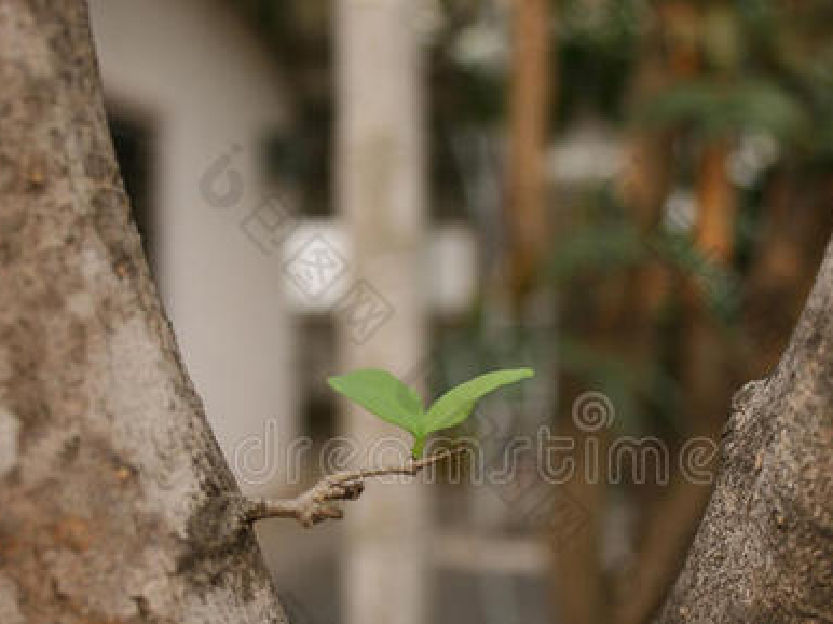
Prompt: Please tell me how long the green sprout is. Report lengths in centimeters. Format: JSON
Response: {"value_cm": 4.7}

Prompt: how long the green leaf seen at x=469, y=398 in real life
Report lengths in centimeters. Format: JSON
Response: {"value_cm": 2.8}

Prompt: Looking at this picture, how long is the small twig (centimeters)? Format: JSON
Response: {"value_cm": 5.6}

